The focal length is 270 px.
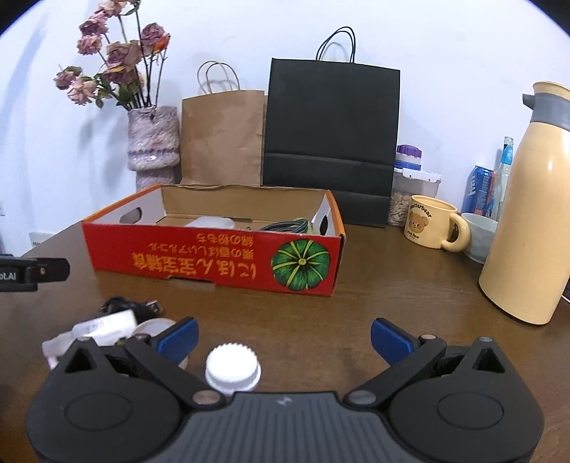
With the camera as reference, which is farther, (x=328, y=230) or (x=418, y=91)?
(x=418, y=91)

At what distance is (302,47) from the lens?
463 mm

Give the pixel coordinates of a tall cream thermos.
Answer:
(530, 217)

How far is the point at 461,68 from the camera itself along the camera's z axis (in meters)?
0.414

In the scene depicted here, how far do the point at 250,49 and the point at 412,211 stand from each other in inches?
20.20

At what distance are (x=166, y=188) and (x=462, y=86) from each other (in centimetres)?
72.5

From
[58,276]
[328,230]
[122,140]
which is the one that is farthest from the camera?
[122,140]

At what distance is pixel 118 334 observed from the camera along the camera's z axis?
0.177 meters

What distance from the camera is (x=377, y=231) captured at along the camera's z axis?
1.593 feet

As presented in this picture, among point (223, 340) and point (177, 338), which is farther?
point (223, 340)

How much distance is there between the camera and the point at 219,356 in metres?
0.162

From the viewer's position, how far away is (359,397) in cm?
5.6

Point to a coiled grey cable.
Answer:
(288, 227)

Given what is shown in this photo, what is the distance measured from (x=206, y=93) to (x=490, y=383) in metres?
0.697

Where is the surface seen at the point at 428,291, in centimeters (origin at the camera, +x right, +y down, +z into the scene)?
(17.9, 4.3, 29.9)

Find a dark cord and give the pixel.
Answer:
[138, 308]

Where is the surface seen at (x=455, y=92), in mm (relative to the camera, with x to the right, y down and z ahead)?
(411, -400, 450)

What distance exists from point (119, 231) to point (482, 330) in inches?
16.91

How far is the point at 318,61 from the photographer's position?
1.308 feet

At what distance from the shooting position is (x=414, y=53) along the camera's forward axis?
427 millimetres

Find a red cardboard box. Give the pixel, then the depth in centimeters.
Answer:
[213,260], 27.3 centimeters

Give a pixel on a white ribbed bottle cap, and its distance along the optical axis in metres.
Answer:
[232, 368], 0.159 metres

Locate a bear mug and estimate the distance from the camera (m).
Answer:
(431, 227), 0.414 m
